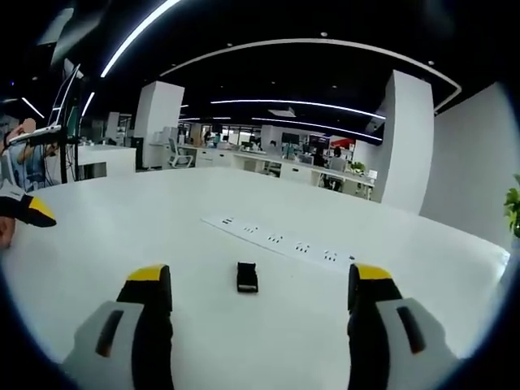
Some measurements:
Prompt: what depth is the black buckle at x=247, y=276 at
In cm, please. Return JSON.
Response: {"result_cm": 16}

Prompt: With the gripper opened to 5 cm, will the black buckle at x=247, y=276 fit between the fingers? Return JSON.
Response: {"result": true}

